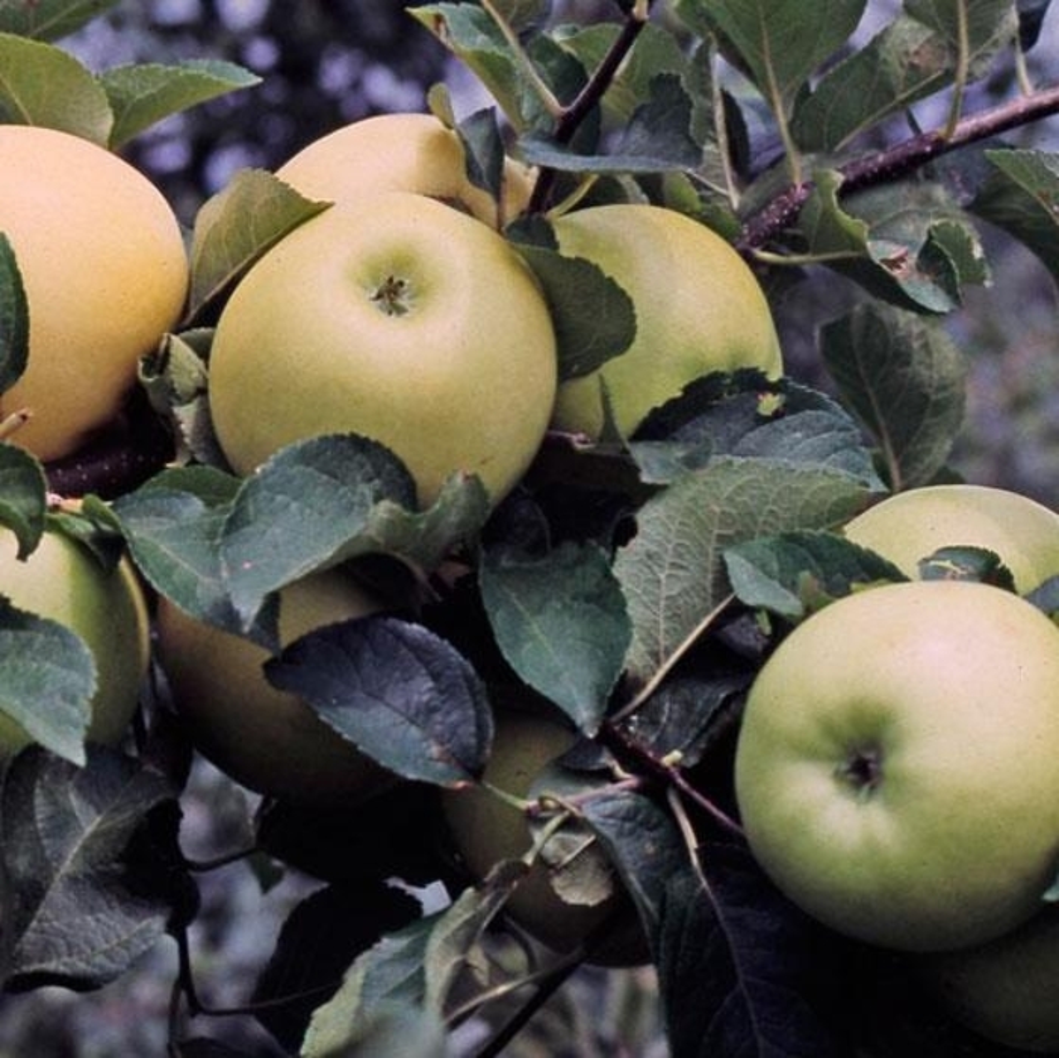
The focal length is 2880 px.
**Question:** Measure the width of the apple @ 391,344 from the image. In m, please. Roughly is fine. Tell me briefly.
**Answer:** Roughly 0.08 meters.

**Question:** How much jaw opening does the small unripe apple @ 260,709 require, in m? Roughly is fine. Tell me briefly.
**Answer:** Probably around 0.06 meters.

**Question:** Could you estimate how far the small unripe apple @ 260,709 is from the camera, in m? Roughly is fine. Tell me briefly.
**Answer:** 0.67 meters, roughly.

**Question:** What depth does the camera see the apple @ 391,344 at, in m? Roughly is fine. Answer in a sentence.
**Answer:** I'd estimate 0.65 meters.

